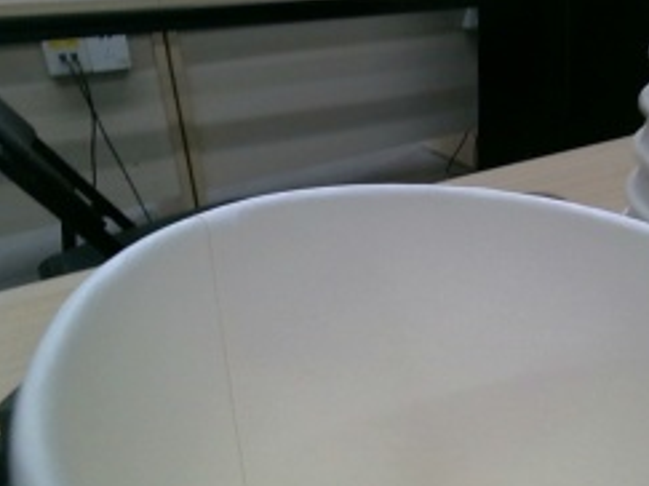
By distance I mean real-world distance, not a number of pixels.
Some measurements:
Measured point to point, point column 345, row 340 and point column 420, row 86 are 1.8 metres apart.
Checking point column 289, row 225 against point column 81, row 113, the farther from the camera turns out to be point column 81, row 113.
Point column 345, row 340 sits 0.1 metres from the camera.
